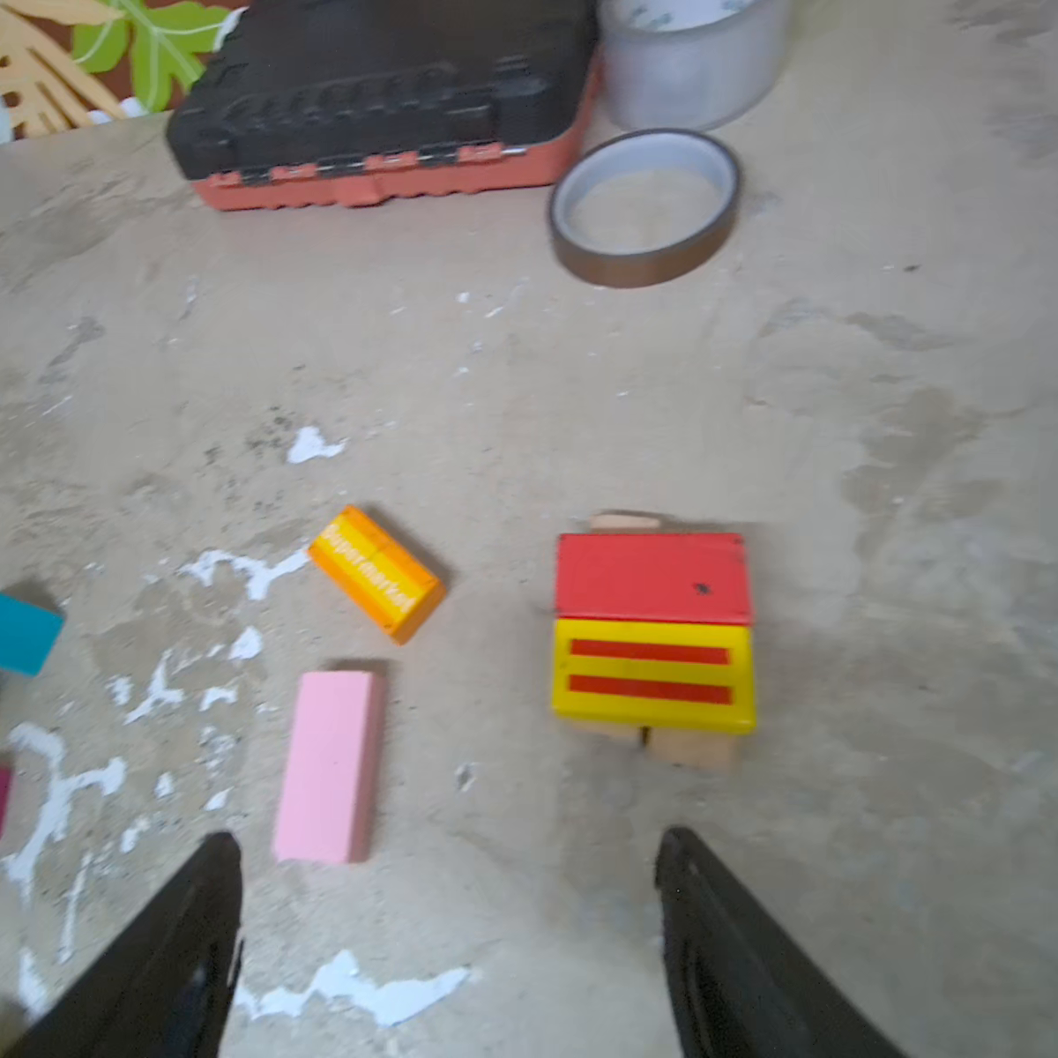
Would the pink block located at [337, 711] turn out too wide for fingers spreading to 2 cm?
yes
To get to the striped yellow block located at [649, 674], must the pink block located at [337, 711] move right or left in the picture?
right
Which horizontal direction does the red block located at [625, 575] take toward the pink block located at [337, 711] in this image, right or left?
left
